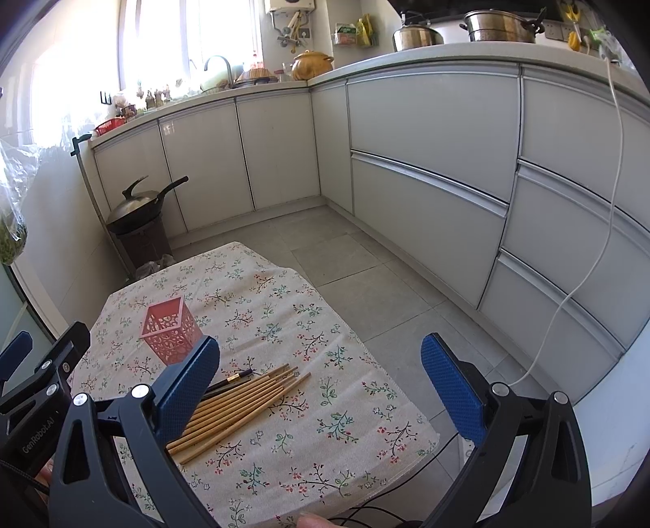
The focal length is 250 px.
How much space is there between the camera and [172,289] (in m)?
0.525

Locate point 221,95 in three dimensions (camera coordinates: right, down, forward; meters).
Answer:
(-0.487, -0.845, 0.936)

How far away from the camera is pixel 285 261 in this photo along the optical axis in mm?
1071

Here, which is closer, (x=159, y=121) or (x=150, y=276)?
(x=150, y=276)

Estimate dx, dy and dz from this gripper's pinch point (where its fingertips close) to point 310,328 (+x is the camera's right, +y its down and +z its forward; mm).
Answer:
(-19, 64, 284)

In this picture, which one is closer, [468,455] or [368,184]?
[468,455]

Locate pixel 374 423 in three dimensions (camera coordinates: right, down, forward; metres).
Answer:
(0.068, 0.195, 0.269)

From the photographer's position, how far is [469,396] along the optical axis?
66mm

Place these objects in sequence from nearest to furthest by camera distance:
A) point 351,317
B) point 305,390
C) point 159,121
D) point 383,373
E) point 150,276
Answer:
point 305,390 < point 383,373 < point 150,276 < point 351,317 < point 159,121

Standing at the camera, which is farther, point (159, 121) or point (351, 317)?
point (159, 121)

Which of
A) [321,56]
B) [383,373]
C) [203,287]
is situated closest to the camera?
[383,373]

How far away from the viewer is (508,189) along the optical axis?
0.414m

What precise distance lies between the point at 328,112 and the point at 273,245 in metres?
0.704

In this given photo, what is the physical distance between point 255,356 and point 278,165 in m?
1.140

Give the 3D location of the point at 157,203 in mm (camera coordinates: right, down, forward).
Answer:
(-701, -280, 879)

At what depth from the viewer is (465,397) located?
0.223ft

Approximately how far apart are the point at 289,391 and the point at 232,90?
50.39 inches

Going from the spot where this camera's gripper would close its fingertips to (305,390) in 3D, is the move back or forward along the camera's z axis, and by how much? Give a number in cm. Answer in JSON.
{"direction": "forward", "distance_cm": 19.1}

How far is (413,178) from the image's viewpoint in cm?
70.8

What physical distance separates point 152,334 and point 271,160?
1157mm

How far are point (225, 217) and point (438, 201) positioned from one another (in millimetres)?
1094

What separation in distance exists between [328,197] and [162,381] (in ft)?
4.550

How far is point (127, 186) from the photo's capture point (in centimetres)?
94.3

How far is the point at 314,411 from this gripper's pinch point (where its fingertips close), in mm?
225

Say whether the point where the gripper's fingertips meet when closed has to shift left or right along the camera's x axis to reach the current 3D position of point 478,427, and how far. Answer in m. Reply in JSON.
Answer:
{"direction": "right", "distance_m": 0.050}

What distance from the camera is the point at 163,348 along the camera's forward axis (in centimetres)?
31.2

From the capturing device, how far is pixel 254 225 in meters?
1.396
